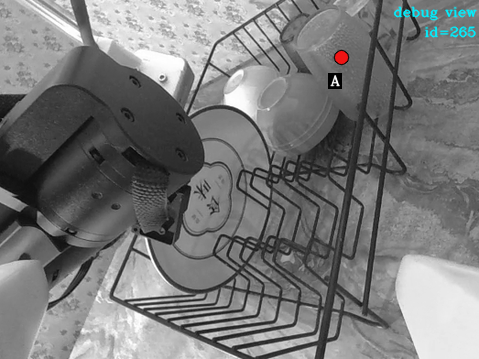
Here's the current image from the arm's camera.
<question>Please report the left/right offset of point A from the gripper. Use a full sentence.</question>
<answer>The TCP must translate sideways to align with point A, by 0.120 m right.</answer>
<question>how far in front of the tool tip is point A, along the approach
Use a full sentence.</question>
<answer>The forward distance from the fingertips along the gripper's pointing direction to point A is 0.279 m.</answer>
